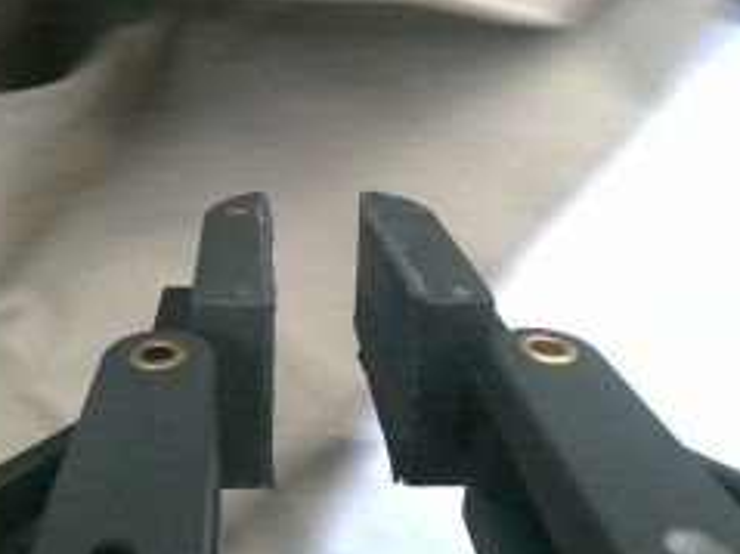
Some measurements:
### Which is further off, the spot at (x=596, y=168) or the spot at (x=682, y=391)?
spot at (x=596, y=168)

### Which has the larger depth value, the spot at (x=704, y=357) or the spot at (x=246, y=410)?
spot at (x=704, y=357)

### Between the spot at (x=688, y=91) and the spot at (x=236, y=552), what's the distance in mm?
158

